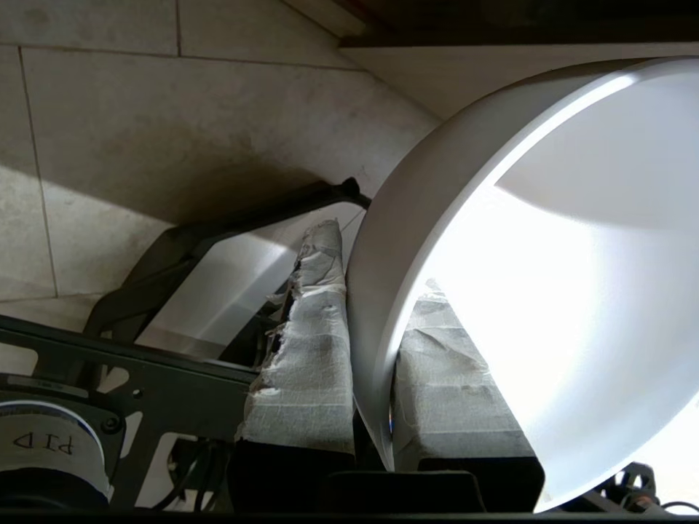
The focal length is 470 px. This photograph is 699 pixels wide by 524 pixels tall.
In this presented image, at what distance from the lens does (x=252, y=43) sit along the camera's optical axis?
2.131 ft

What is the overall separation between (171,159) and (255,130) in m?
0.128

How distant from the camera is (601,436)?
0.138m

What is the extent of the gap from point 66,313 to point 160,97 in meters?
0.344

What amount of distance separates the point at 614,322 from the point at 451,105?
574mm

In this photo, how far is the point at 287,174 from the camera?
74.0 centimetres

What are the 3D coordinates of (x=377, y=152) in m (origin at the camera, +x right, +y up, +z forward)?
(0.045, 0.181, 0.791)

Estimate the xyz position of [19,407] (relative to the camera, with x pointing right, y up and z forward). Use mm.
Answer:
(-171, -75, 232)

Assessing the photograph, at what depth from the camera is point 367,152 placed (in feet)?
2.570

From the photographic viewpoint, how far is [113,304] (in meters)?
0.496

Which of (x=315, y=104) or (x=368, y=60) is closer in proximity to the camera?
(x=368, y=60)

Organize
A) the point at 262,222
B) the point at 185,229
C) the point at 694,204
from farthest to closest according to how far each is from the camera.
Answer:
the point at 185,229, the point at 262,222, the point at 694,204

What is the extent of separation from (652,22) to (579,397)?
23.6 cm

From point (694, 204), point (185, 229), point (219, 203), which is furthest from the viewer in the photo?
point (219, 203)

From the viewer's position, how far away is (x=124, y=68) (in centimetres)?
59.4

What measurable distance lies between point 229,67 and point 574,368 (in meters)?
0.632

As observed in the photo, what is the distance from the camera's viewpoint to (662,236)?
0.132 meters

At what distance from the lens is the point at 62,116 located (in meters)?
0.584

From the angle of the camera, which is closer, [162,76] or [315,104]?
[162,76]

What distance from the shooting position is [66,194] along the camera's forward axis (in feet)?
2.029

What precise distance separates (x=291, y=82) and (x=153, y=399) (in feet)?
1.739

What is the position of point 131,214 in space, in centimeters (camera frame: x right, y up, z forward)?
(-31.4, 6.9, 66.3)

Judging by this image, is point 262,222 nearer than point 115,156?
Yes
